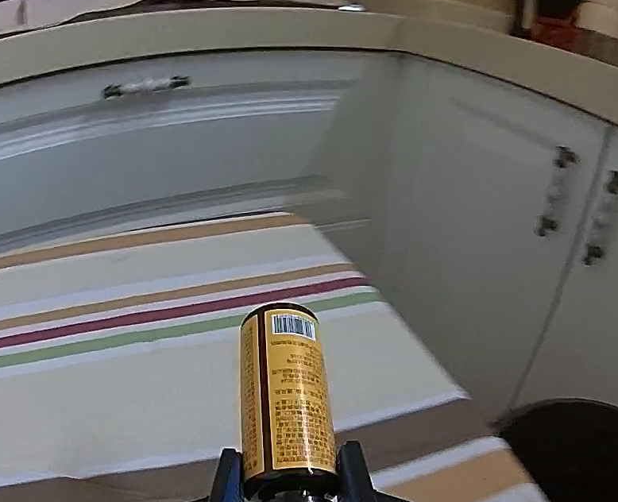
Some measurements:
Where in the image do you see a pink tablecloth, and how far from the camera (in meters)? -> not in the image
Do you see a yellow bottle anywhere? Reply YES or NO. -> YES
